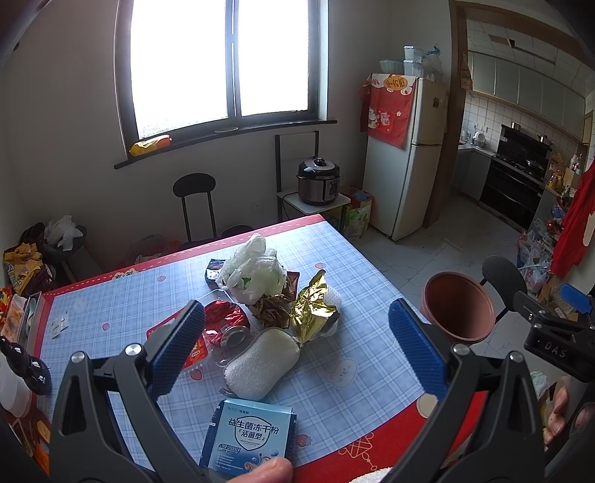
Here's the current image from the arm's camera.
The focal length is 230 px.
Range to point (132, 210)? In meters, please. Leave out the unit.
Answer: 1.115
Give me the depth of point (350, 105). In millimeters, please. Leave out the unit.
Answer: 1615
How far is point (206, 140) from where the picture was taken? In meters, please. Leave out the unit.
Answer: 1.194
